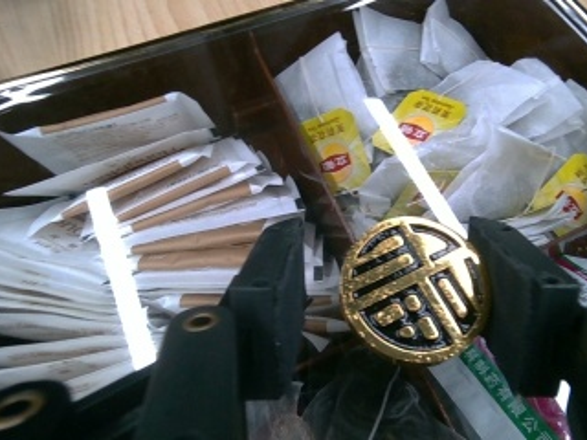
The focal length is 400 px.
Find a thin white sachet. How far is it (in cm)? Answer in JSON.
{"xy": [66, 145], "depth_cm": 14.5}
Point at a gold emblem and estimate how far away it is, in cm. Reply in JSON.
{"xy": [415, 288], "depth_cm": 8.1}
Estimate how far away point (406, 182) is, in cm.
13.8
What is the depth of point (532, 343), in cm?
7.0
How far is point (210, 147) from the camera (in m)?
0.158
